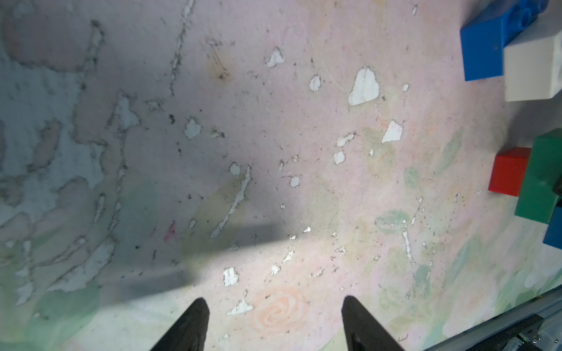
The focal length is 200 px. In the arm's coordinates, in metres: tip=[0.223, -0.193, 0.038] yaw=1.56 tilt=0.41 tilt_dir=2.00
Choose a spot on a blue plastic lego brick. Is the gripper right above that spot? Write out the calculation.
Blue plastic lego brick: pixel (508, 16)
Spot straight below the gripper: (259, 266)
Gap right in the image ≈ 0.135 m
Gap up in the image ≈ 0.127 m
Image right, in the arm's axes = (cos(yaw), sin(yaw)) = (cos(1.56), sin(1.56)) = (0.011, 1.000)
Image up, in the arm's axes = (-sin(yaw), cos(yaw)) = (-1.000, 0.011)
Move = gap right × image right + gap up × image up = 0.135 × (0.011, 1.000) + 0.127 × (-1.000, 0.011) = (-0.126, 0.136) m
Goal = tip + move = (0.223, -0.193) + (-0.126, 0.136) = (0.097, -0.057) m
Distance to move = √((-0.126)² + 0.136²) = 0.185 m
Lined up (within 0.02 m)? 0.185 ≥ 0.02, so no
